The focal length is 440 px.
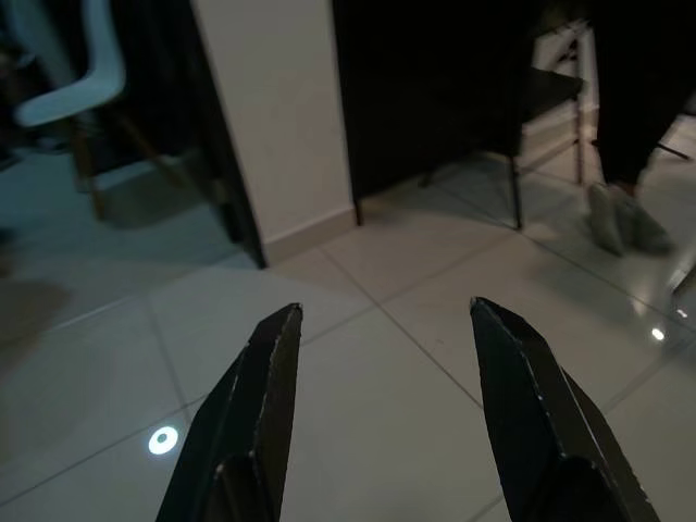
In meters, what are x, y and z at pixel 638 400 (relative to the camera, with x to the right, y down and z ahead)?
(0.557, 0.272, 0.862)

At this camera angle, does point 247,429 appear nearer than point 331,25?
Yes

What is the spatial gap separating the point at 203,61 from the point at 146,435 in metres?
0.781

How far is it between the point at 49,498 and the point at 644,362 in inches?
47.24

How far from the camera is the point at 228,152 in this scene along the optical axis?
1051 millimetres

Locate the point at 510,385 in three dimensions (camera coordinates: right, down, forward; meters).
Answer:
(0.031, 0.024, 0.086)

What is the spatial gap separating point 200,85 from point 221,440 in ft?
3.358

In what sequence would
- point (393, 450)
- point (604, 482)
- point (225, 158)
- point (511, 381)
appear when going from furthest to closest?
point (225, 158) > point (393, 450) > point (511, 381) > point (604, 482)

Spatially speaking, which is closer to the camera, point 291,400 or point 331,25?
point 291,400

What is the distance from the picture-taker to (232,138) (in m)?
1.038

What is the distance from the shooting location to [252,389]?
3.06 inches

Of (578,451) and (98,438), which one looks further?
(98,438)

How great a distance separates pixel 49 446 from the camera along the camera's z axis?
893mm

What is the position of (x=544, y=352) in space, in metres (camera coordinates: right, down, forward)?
(0.036, 0.017, 0.083)

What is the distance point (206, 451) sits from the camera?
68 mm

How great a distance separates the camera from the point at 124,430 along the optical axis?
35.62 inches

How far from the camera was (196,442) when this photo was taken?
7.2 centimetres

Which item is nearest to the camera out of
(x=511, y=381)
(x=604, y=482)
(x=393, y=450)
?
(x=604, y=482)

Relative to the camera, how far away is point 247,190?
3.696ft

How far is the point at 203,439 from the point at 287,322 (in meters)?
0.033

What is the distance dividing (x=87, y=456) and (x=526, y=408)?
1031 millimetres

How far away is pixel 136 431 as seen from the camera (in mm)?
900

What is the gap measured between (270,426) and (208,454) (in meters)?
0.013
